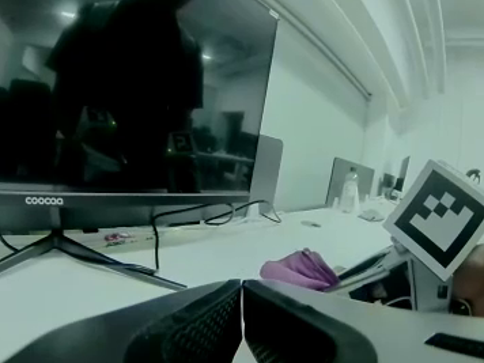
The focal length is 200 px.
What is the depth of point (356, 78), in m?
1.504
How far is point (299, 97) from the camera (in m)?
1.085
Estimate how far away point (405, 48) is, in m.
1.526
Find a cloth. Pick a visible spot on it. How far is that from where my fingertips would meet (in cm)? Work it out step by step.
Where the fingertips would meet: pixel (252, 275), depth ≈ 11.0 cm
Cloth: pixel (298, 271), depth ≈ 23.1 cm
Ahead = object depth - fingertip depth = 23.1 - 11.0 = 12.1 cm
Right of the fingertips ≈ 6.4 cm
Down from the fingertips ≈ 5.6 cm
Straight-line distance = √(ahead² + right² + down²) = √(12.1² + 6.4² + 5.6²) = 14.8 cm
